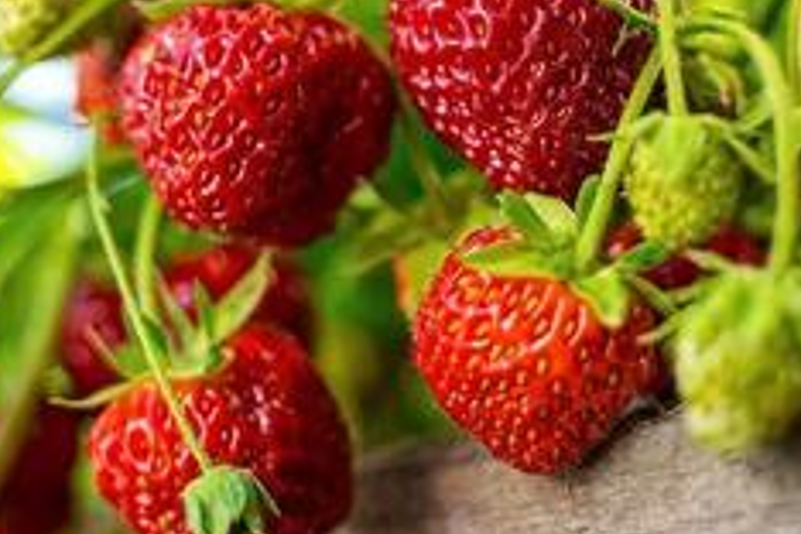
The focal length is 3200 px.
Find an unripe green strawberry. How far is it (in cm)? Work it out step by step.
Position in the image: (751, 357)
Edges: (717, 450), (785, 275)
Apparent span = √((785 − 717)² + (450 − 275)²) = 188 px
Actual span ≈ 1.9 cm
Depth = focal length × actual span ÷ apparent span = 3200 × 1.9 ÷ 188 = 32.3 cm
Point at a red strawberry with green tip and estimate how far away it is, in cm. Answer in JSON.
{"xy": [518, 35], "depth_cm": 36.0}
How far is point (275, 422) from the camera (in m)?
0.386
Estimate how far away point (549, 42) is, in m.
0.360
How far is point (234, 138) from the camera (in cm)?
38.2
